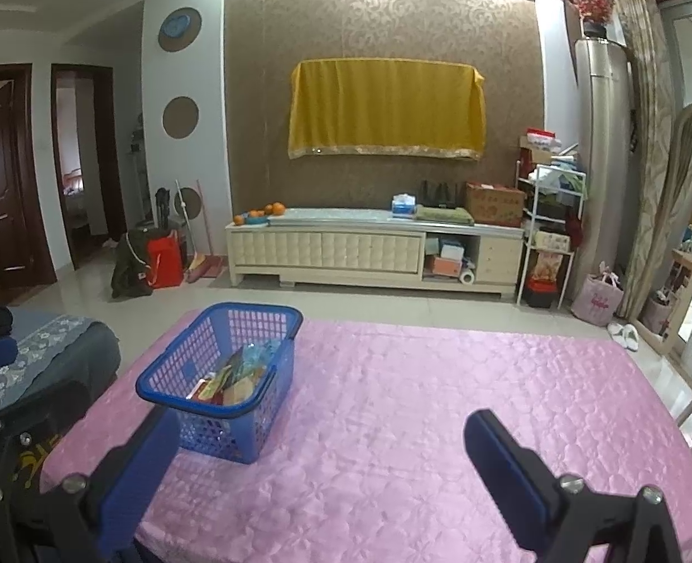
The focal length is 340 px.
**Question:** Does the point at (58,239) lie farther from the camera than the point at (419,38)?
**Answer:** yes

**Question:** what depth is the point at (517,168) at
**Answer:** 1.8 m

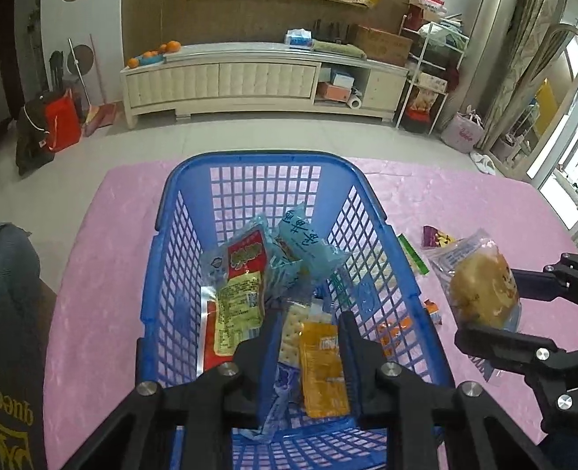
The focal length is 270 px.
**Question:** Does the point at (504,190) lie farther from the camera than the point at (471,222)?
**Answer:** yes

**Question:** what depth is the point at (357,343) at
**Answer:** 0.1 m

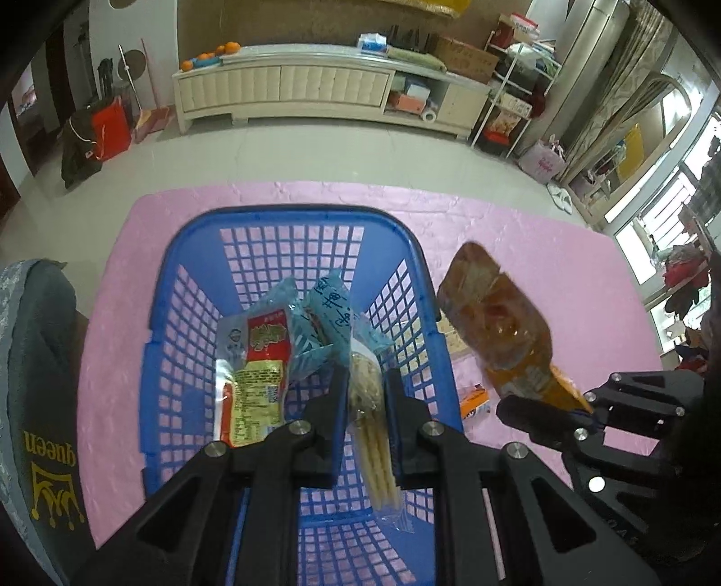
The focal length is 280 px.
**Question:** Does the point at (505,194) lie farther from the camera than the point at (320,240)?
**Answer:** yes

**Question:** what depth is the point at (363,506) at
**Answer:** 0.2 m

